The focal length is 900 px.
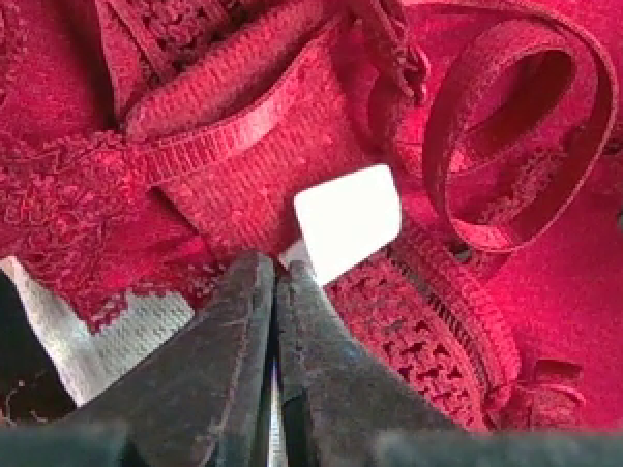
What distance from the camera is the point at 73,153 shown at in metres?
0.112

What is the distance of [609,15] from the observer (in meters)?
0.137

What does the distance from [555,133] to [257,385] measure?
0.233 feet

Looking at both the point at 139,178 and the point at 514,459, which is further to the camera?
the point at 139,178

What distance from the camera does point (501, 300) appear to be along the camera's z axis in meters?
0.166

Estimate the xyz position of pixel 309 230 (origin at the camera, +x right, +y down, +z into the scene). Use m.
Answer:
(0.000, -0.001, 0.137)

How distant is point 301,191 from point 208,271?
1.9 centimetres

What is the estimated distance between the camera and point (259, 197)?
13.2 cm

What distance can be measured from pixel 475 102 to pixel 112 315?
0.062 metres

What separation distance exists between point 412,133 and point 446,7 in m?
0.021

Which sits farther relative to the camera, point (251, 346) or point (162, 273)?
point (162, 273)

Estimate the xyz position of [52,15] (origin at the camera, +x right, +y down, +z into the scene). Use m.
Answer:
(-0.031, -0.026, 0.106)

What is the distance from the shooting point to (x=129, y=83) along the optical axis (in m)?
0.114

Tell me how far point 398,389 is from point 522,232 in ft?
0.215

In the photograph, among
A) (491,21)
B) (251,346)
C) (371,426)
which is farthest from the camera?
(491,21)

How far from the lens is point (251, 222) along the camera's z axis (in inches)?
5.28

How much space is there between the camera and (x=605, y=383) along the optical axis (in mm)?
184

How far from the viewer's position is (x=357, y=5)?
0.378 ft

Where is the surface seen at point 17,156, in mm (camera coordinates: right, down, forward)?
(-37, -10, 110)

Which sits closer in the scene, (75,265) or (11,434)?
(11,434)

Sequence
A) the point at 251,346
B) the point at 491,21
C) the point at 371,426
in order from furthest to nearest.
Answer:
1. the point at 491,21
2. the point at 251,346
3. the point at 371,426

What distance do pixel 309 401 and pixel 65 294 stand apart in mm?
51

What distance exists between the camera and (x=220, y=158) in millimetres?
120
